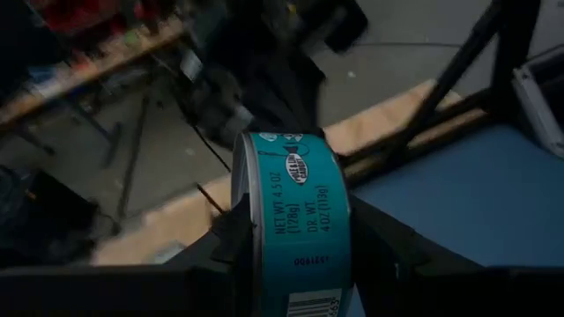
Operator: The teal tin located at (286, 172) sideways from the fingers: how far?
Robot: Left by 0.9 cm.
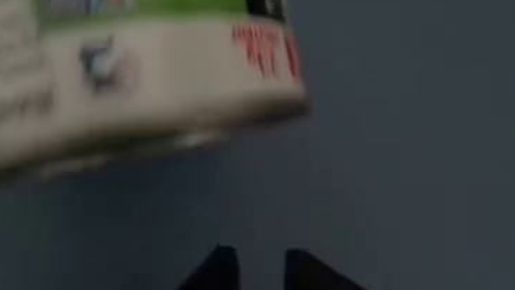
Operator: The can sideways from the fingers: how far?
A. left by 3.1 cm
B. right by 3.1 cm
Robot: A
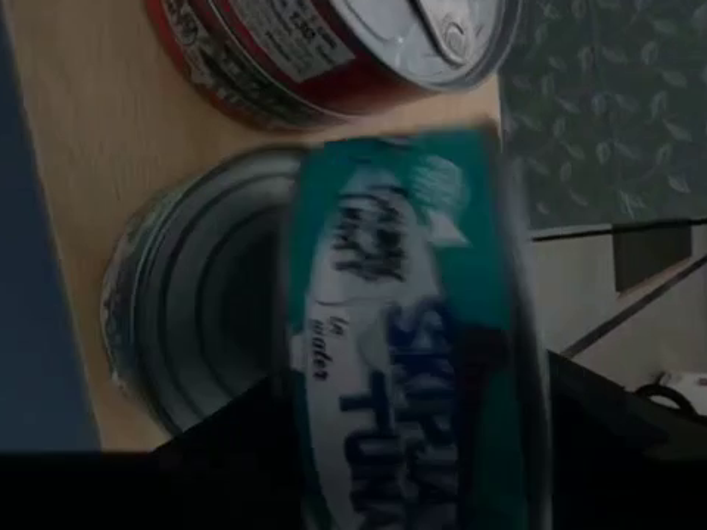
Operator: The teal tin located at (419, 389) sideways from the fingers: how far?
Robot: Left by 0.4 cm.
